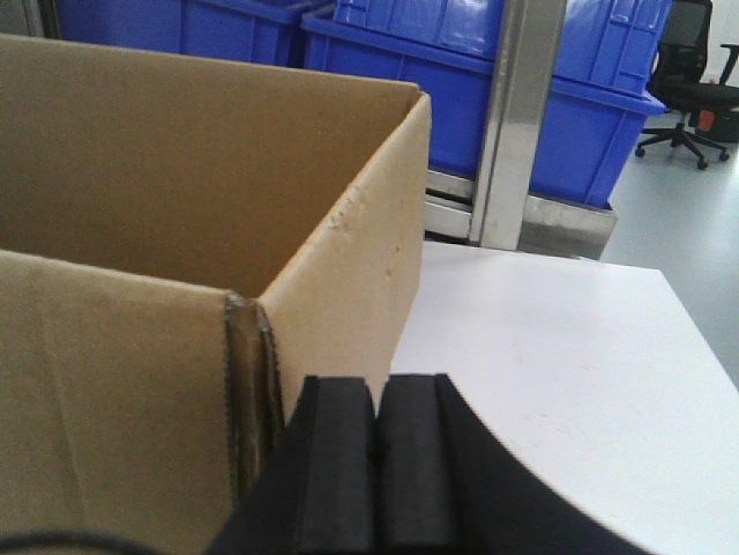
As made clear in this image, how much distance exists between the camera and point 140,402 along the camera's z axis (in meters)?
0.150

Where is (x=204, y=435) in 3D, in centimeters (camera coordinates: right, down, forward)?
(-4.2, 4.6, 14.9)

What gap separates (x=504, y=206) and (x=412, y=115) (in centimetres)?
41.9

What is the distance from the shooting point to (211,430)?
0.148m

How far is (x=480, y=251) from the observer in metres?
0.730

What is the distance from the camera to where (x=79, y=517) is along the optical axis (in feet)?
0.590

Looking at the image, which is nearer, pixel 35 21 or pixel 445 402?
pixel 445 402

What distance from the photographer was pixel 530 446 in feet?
1.485

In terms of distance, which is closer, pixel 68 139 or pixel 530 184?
pixel 68 139

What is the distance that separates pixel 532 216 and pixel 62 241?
539 millimetres

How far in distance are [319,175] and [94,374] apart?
27.2 cm

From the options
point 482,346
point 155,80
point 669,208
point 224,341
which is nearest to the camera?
point 224,341

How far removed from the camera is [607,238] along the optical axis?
76.8 cm

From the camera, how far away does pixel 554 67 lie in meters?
0.693

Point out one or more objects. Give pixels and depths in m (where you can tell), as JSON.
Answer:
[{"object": "open box", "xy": [173, 230], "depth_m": 0.463}, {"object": "steel post", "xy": [520, 115], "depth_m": 0.690}, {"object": "table", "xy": [555, 359], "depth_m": 0.548}, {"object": "office chair", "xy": [693, 69]}]

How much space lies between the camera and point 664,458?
0.451m

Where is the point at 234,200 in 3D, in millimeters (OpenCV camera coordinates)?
(-102, -41, 434)

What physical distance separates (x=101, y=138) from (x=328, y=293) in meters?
0.316
